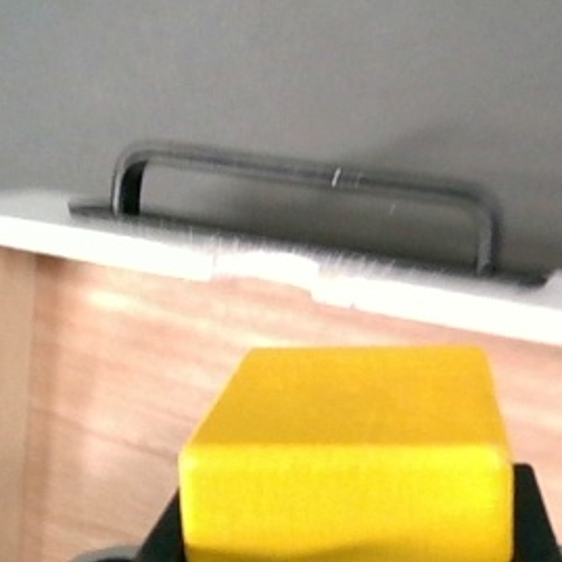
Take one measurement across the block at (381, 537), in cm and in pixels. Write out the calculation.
Real span ≈ 5.0 cm
Edges: (186, 537), (510, 537)
Apparent span = 510 − 186 = 324 px
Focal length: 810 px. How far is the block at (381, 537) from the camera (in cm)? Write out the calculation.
Distance from the camera = focal length × real span ÷ apparent span = 810 × 5.0 ÷ 324 = 12.5 cm
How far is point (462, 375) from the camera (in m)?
0.15
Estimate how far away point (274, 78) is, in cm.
44.7
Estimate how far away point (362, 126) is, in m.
0.44
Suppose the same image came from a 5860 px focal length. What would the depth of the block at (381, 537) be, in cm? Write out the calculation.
Distance from the camera = focal length × real span ÷ apparent span = 5860 × 5.0 ÷ 324 = 90.4 cm
